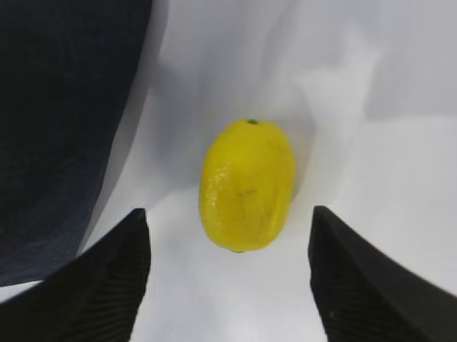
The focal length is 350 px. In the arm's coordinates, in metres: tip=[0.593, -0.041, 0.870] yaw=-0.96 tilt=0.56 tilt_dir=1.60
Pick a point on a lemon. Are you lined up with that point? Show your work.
Lemon: pixel (246, 187)
Going straight down, the gripper lands at: (280, 195)
Error right in the picture ≈ -0.014 m
Error up in the picture ≈ 0.005 m
Picture right, in the arm's axes = (cos(yaw), sin(yaw)) = (cos(-0.96), sin(-0.96)) = (0.574, -0.819)
Picture up, in the arm's axes = (-sin(yaw), cos(yaw)) = (0.819, 0.574)
Move = error right · picture right + error up · picture up = -0.014 · (0.574, -0.819) + 0.005 · (0.819, 0.574) = (-0.004, 0.014) m
New position = tip + move = (0.593, -0.041) + (-0.004, 0.014) = (0.589, -0.027) m
Length of the move = √((-0.004)² + 0.014²) = 0.015 m
Lined up (within 0.02 m)? 0.015 < 0.02, so yes
